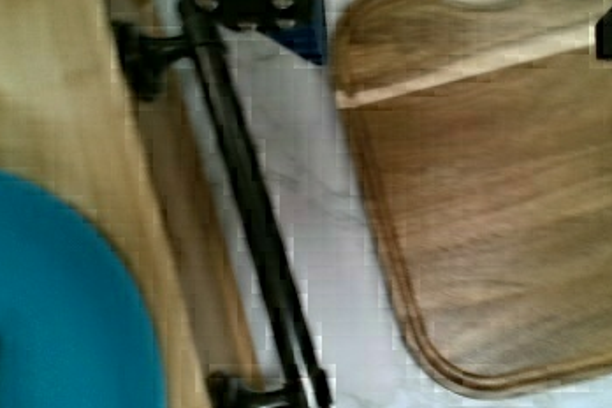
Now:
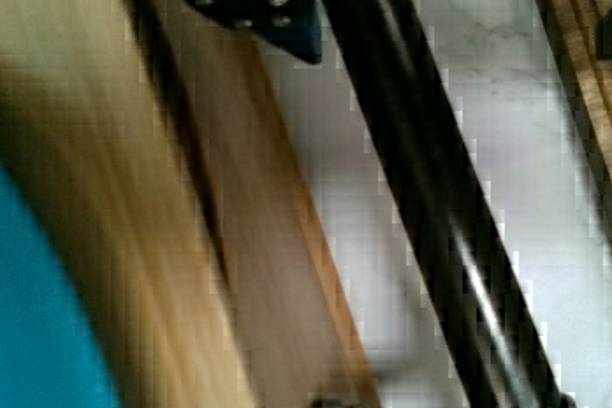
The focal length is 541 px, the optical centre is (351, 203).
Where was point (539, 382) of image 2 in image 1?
[311, 357]
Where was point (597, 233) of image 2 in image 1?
[387, 303]
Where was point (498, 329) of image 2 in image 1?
[296, 334]
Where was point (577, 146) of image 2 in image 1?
[378, 257]
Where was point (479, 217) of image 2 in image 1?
[292, 288]
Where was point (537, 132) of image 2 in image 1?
[359, 248]
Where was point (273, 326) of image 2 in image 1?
[204, 330]
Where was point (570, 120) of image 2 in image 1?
[375, 243]
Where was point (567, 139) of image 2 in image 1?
[374, 253]
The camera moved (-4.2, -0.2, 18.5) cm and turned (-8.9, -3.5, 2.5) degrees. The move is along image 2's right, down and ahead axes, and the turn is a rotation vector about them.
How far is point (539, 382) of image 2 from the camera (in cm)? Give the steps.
In image 1: (311, 357)
Lens distortion: small
With the camera's turn undone = (311, 357) rotated by (8.9, 3.5, -2.5) degrees = (350, 270)
Disparity in x = 350 - 539 = -189 px
Pixels from centre = 350 - 351 = -1 px
Depth = (focal length * move right - pixels from centre * move ahead) / disparity = (541 * (-4.2) - (-1) * 18.5) / (-189) = (-2272.2 - (-18.5)) / (-189) = -2253.7 / (-189) = 11.9 cm
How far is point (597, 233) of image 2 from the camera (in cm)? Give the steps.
In image 1: (387, 303)
Lens distortion: small
With the camera's turn undone = (387, 303) rotated by (8.9, 3.5, -2.5) degrees = (422, 216)
Disparity in x = 422 - 597 = -175 px
Pixels from centre = 422 - 351 = 71 px
Depth = (focal length * move right - pixels from centre * move ahead) / disparity = (541 * (-4.2) - 71 * 18.5) / (-175) = (-2272.2 - 1313.5) / (-175) = -3585.7 / (-175) = 20.5 cm
